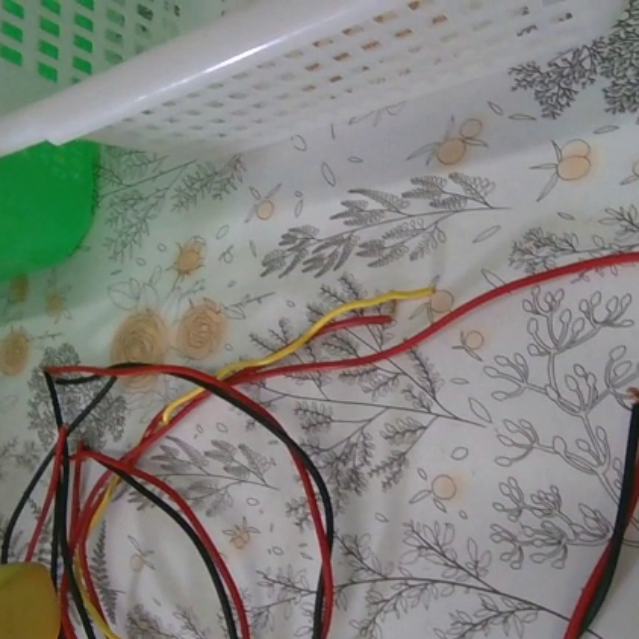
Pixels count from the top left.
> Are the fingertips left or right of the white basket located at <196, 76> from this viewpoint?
right
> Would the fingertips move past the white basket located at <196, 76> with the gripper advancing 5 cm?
no
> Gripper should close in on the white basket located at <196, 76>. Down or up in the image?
up
